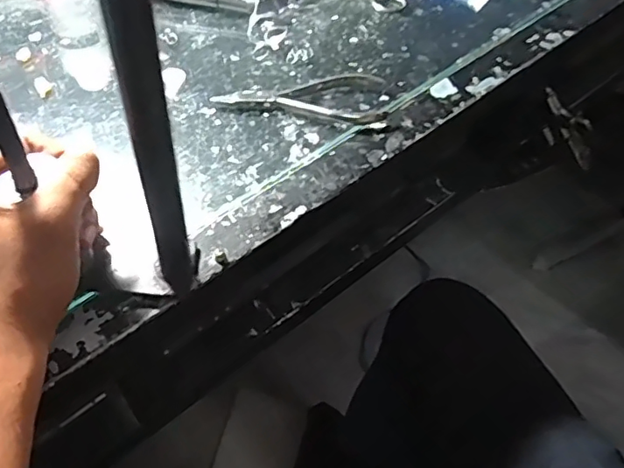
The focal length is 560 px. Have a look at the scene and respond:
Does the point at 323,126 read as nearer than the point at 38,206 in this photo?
No

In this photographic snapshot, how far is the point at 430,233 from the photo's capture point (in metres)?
1.335

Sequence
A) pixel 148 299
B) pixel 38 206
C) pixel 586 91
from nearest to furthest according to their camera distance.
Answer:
1. pixel 38 206
2. pixel 148 299
3. pixel 586 91

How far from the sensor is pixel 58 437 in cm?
48.9

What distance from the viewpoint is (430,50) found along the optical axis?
45.8 cm

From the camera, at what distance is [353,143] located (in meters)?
0.396

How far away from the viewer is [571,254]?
1283mm

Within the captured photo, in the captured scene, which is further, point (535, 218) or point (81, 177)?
point (535, 218)

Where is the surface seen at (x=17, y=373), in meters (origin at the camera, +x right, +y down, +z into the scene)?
(-0.129, 0.062, 0.234)

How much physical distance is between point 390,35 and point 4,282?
35.9 centimetres

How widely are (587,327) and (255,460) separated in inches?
27.72

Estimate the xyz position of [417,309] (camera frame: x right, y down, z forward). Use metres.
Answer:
(0.128, 0.093, 0.743)

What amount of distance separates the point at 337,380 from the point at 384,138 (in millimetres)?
788

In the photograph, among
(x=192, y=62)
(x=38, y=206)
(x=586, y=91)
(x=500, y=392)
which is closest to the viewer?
(x=38, y=206)

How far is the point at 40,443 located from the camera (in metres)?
0.476

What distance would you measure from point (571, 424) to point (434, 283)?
23.1 centimetres

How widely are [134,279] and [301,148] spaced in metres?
0.147

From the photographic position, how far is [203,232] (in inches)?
13.58

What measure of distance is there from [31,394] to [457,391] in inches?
21.69

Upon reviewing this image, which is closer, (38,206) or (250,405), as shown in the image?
(38,206)

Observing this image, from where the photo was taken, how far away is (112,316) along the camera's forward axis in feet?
1.003

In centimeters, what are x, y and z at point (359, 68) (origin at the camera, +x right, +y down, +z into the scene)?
(3.6, -13.0, 44.2)

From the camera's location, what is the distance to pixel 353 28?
1.550 ft
